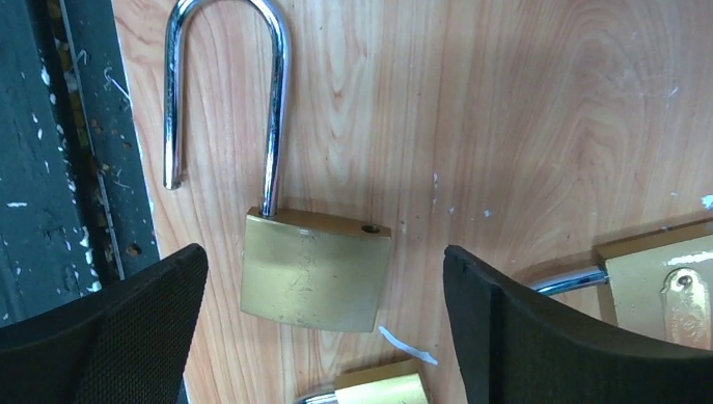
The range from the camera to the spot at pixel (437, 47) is 15.5 centimetres.
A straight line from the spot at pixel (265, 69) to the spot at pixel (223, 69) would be 1.5 centimetres long.
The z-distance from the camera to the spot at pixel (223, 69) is 16.1 centimetres.
